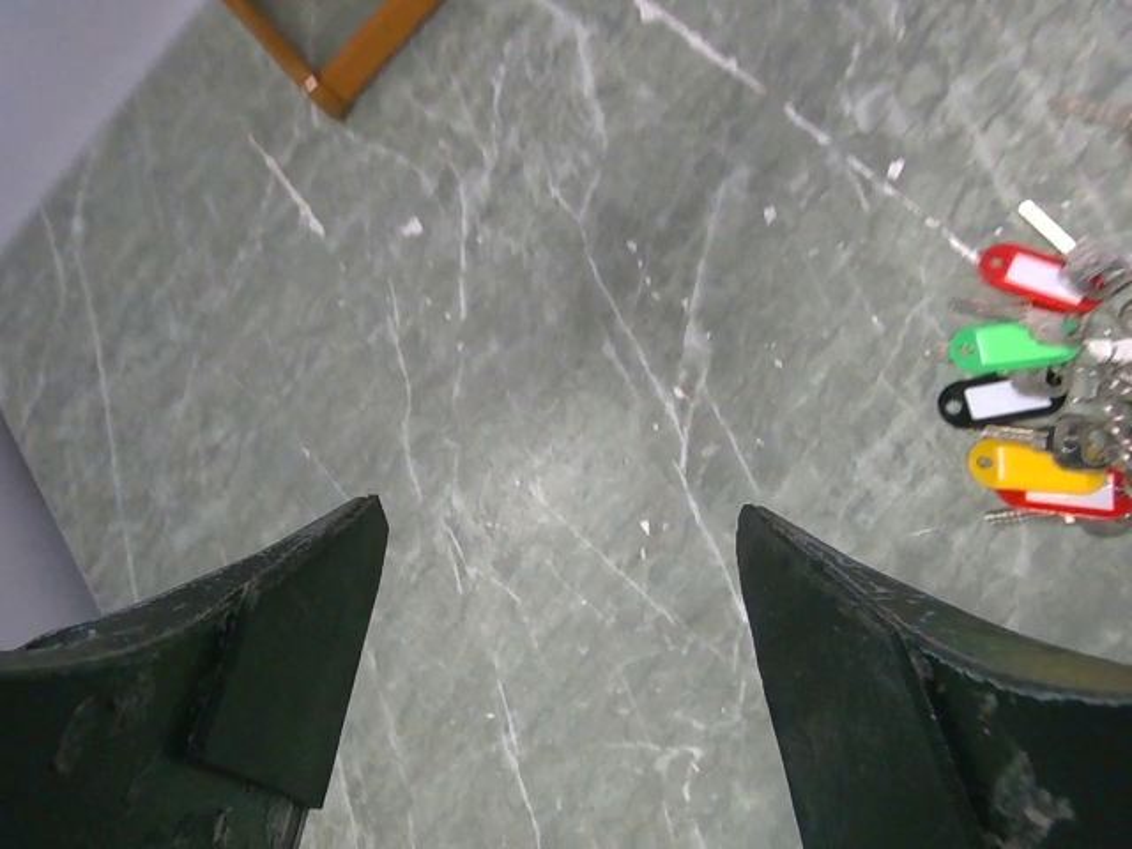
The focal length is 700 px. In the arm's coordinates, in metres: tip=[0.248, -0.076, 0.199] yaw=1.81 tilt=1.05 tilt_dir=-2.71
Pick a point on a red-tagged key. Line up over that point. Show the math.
Red-tagged key: pixel (1016, 269)
Going straight down, the gripper lands at: (701, 525)
Offset right in the picture: about 0.139 m
Offset up in the picture: about 0.110 m
Picture right, in the arm's axes = (cos(yaw), sin(yaw)) = (cos(1.81), sin(1.81)) = (-0.237, 0.972)
Picture up, in the arm's axes = (-sin(yaw), cos(yaw)) = (-0.972, -0.237)
Move = offset right * picture right + offset up * picture up = 0.139 * (-0.237, 0.972) + 0.110 * (-0.972, -0.237) = (-0.140, 0.109) m
New position = tip + move = (0.248, -0.076) + (-0.140, 0.109) = (0.108, 0.033) m
Length of the move = sqrt((-0.140)^2 + 0.109^2) = 0.177 m
Lined up before moving (within 0.02 m)? 0.177 >= 0.02, so no
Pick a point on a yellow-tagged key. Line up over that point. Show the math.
Yellow-tagged key: pixel (1000, 464)
Going straight down, the gripper lands at: (701, 525)
Offset right in the picture: about 0.125 m
Offset up in the picture: about 0.025 m
Picture right, in the arm's axes = (cos(yaw), sin(yaw)) = (cos(1.81), sin(1.81)) = (-0.237, 0.972)
Picture up, in the arm's axes = (-sin(yaw), cos(yaw)) = (-0.972, -0.237)
Move = offset right * picture right + offset up * picture up = 0.125 * (-0.237, 0.972) + 0.025 * (-0.972, -0.237) = (-0.054, 0.116) m
New position = tip + move = (0.248, -0.076) + (-0.054, 0.116) = (0.194, 0.040) m
Length of the move = sqrt((-0.054)^2 + 0.116^2) = 0.128 m
Lined up before moving (within 0.02 m)? 0.128 >= 0.02, so no
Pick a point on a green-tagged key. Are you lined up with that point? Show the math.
Green-tagged key: pixel (984, 349)
Going straight down, the gripper lands at: (701, 525)
Offset right in the picture: about 0.124 m
Offset up in the picture: about 0.076 m
Picture right, in the arm's axes = (cos(yaw), sin(yaw)) = (cos(1.81), sin(1.81)) = (-0.237, 0.972)
Picture up, in the arm's axes = (-sin(yaw), cos(yaw)) = (-0.972, -0.237)
Move = offset right * picture right + offset up * picture up = 0.124 * (-0.237, 0.972) + 0.076 * (-0.972, -0.237) = (-0.103, 0.103) m
New position = tip + move = (0.248, -0.076) + (-0.103, 0.103) = (0.145, 0.027) m
Length of the move = sqrt((-0.103)^2 + 0.103^2) = 0.146 m
Lined up (within 0.02 m)? 0.146 >= 0.02, so no
